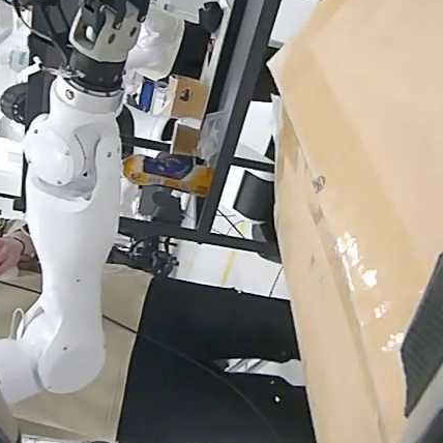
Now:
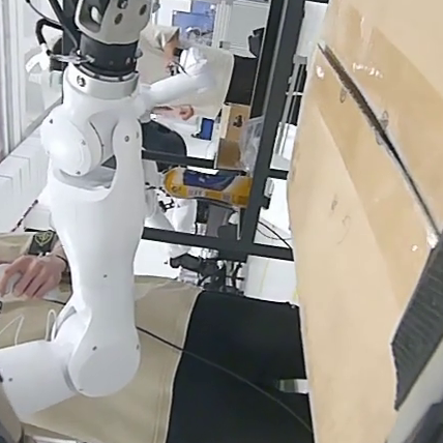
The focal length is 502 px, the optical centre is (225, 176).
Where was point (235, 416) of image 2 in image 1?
[184, 393]
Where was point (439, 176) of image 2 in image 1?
out of view
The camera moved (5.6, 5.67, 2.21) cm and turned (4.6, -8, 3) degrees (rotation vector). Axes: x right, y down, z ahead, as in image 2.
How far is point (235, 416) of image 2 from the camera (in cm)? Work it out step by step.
Same point in image 1: (184, 393)
Lens distortion: small
With the camera's turn undone = (184, 393) rotated by (-4.6, 8, -3) degrees = (267, 443)
Parallax in x = 267 - 235 = 32 px
Pixels from centre = 267 - 225 = 42 px
Depth = (focal length * move right - pixels from centre * move ahead) / parallax = (502 * 5.6 - 42 * 2.21) / 32 = (2811.2 - 92.82) / 32 = 2718.38 / 32 = 84.9 cm
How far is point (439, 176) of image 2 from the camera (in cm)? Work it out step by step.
Same point in image 1: out of view, so can't triangulate
Estimated depth: about 14.8 cm
